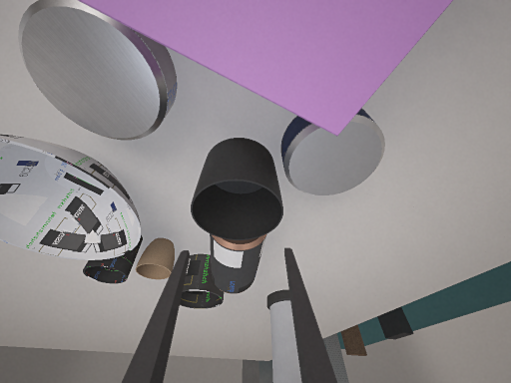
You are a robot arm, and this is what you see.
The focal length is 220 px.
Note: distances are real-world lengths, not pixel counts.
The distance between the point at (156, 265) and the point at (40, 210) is 6 inches.
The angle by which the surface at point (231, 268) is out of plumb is 81°.
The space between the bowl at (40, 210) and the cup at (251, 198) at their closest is 2 inches.
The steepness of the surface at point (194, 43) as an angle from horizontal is 0°.
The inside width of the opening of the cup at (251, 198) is 3 inches.
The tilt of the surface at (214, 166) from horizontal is 87°.
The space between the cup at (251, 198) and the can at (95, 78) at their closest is 2 inches.
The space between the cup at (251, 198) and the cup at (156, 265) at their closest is 5 inches.
